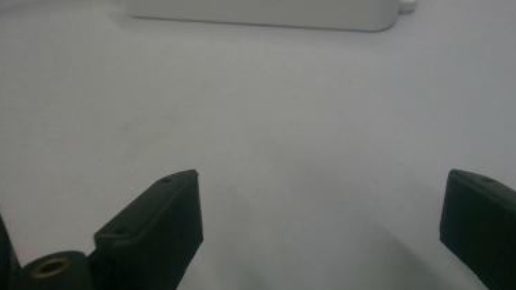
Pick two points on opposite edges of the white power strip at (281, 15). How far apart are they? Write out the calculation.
True size ~ 18.9 cm
Opposite edges: (133, 15), (397, 15)
Apparent size = 397 - 133 = 264 px
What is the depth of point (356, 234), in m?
0.119
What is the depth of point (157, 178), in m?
0.141
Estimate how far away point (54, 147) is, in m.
0.157
